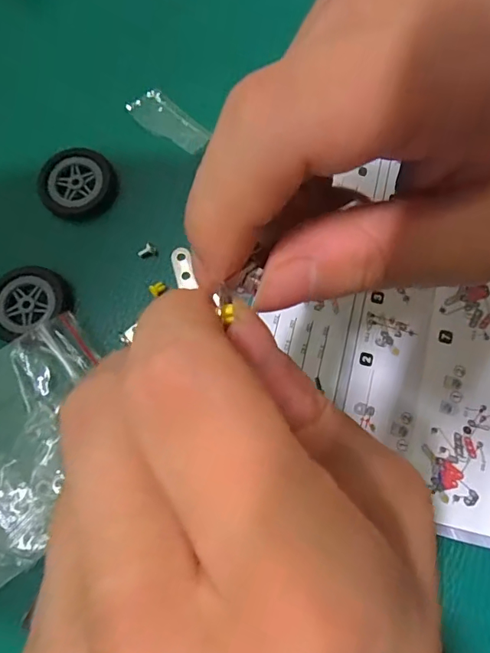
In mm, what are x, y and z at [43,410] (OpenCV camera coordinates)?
(-84, 35, 195)

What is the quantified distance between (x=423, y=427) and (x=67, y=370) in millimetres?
159

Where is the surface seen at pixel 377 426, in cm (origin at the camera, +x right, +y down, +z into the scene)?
(5.9, 4.4, 20.0)

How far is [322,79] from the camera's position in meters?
0.077

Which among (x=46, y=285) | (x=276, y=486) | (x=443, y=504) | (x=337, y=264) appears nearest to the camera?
(x=276, y=486)

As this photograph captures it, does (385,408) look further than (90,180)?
No

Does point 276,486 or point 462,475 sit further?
point 462,475

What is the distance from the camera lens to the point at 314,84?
0.078 metres

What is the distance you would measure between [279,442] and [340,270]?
0.049 metres

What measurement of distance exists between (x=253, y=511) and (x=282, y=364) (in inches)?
1.58

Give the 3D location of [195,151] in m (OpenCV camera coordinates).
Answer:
(-0.025, -0.091, 0.233)

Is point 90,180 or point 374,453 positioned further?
point 90,180

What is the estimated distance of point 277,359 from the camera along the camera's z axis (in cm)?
10.6

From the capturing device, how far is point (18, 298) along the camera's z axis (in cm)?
21.9

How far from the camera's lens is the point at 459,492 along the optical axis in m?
0.195

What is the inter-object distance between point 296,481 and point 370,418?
0.135m

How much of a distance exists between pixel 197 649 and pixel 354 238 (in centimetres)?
8.5

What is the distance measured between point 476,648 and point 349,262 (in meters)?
0.187

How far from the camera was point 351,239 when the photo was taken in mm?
107

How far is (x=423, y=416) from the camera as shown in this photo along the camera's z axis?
7.96 inches

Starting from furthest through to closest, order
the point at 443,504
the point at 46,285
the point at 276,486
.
1. the point at 46,285
2. the point at 443,504
3. the point at 276,486

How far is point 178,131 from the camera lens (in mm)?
235

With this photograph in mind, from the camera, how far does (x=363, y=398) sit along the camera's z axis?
20.2 centimetres
